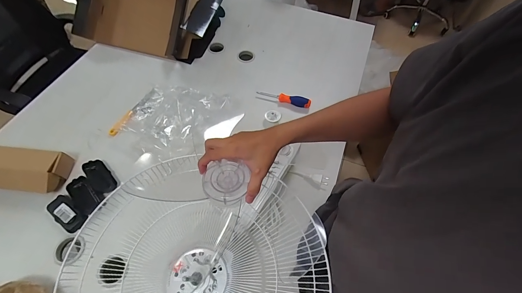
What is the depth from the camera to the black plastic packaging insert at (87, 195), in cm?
69.0
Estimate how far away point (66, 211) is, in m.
0.649
